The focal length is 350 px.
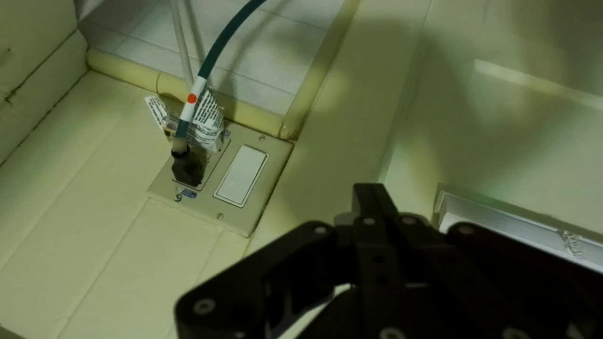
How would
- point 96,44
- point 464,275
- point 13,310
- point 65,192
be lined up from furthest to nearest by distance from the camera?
1. point 96,44
2. point 65,192
3. point 13,310
4. point 464,275

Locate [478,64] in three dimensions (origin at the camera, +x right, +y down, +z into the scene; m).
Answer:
(0.299, -0.183, 0.594)

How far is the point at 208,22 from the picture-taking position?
1.388 ft

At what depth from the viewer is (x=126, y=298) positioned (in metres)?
0.30

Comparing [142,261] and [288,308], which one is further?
[142,261]

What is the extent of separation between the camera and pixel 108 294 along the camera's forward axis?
0.30m

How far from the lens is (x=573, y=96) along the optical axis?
22.42 inches

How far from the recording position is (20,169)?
347mm

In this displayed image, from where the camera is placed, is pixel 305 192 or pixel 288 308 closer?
pixel 288 308

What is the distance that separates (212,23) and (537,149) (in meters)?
0.49

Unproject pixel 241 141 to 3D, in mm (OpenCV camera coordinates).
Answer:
(-68, -32, 372)

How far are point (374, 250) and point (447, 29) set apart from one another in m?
0.65

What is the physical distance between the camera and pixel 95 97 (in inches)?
15.39

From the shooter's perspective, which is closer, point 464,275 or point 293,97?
point 464,275

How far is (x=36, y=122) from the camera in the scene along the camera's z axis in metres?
0.37

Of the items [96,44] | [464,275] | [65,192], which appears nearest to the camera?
[464,275]

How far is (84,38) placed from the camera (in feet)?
1.26

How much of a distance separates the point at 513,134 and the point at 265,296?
552mm

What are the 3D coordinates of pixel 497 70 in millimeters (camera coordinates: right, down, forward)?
(327, -171, 589)

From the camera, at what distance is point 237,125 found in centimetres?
38.1

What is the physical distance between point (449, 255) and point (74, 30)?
42.9 cm

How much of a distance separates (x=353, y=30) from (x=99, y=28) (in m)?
0.31

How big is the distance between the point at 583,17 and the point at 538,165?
386mm
